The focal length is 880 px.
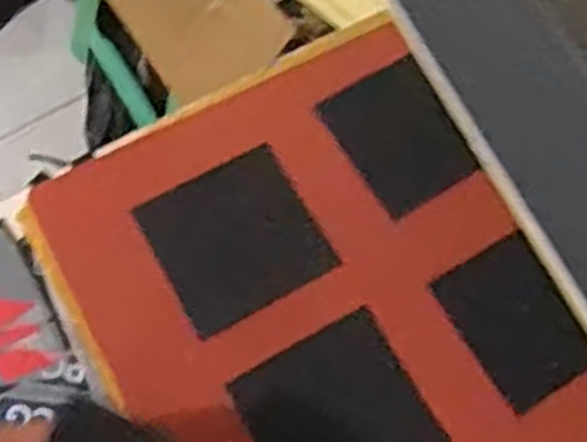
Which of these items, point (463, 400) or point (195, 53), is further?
point (195, 53)

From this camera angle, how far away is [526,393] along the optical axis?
0.540 metres

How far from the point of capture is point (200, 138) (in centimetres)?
54.6

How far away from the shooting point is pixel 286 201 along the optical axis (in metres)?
0.548

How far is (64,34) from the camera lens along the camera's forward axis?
4.435 ft

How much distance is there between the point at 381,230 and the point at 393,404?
10.2 cm

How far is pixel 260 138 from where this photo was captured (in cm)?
55.4

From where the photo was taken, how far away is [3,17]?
4.459 ft

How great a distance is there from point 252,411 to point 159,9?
0.406 meters

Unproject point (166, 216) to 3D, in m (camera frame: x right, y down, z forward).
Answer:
(-0.077, -0.003, 0.531)

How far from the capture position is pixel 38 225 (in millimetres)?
532

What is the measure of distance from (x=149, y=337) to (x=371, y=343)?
0.429 feet

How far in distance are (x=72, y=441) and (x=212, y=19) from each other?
0.411 meters

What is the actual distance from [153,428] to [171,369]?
35 millimetres

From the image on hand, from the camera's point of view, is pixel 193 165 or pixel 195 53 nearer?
pixel 193 165

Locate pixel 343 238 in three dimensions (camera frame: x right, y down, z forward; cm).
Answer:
(2.9, 1.0, 54.8)

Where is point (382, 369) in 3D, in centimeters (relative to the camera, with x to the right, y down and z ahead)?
(5.1, 8.5, 53.6)

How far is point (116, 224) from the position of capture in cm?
52.5

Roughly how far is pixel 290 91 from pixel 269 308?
140 mm

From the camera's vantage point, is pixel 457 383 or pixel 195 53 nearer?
pixel 457 383

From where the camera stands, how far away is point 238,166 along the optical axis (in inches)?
21.50
